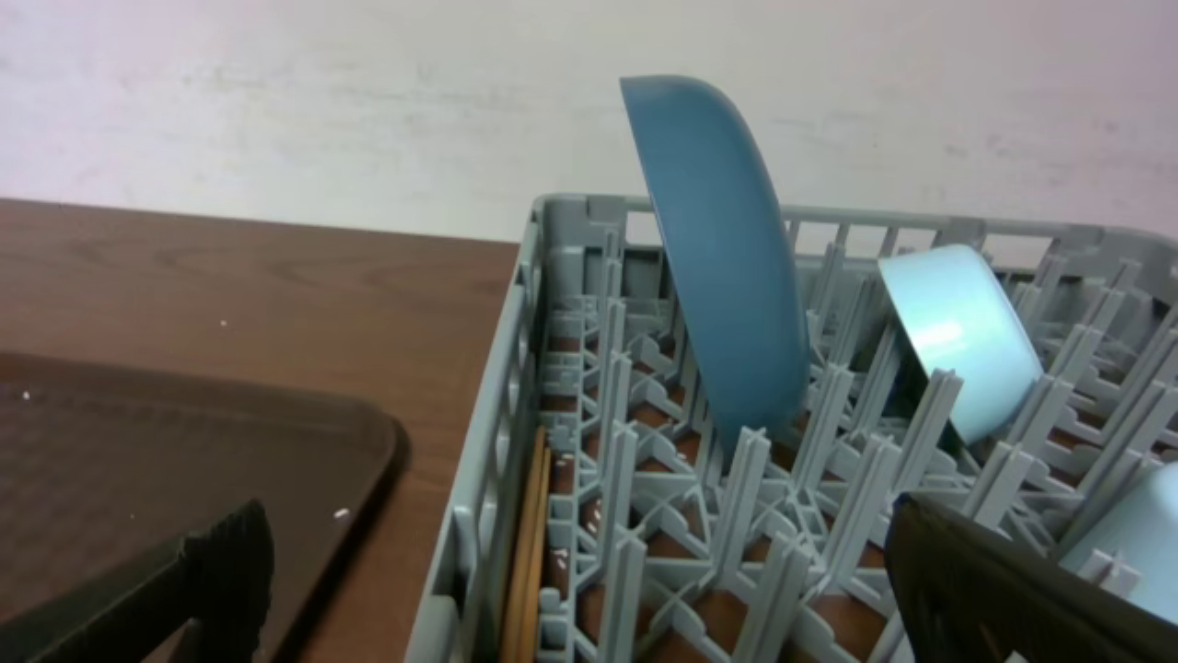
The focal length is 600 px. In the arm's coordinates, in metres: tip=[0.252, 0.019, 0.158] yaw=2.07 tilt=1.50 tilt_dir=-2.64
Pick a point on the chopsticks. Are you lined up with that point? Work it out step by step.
Chopsticks: pixel (534, 535)
Where the gripper would land, going straight down: below the image
Error right in the image ≈ -0.019 m
Error up in the image ≈ 0.126 m
Image right, in the arm's axes = (cos(yaw), sin(yaw)) = (cos(2.07), sin(2.07)) = (-0.479, 0.878)
Image up, in the arm's axes = (-sin(yaw), cos(yaw)) = (-0.878, -0.479)
Move = error right × image right + error up × image up = -0.019 × (-0.479, 0.878) + 0.126 × (-0.878, -0.479) = (-0.102, -0.077) m
New position = tip + move = (0.252, 0.019) + (-0.102, -0.077) = (0.150, -0.058) m
Distance to move = √((-0.102)² + (-0.077)²) = 0.128 m
Lined up (within 0.02 m)? 0.128 ≥ 0.02, so no
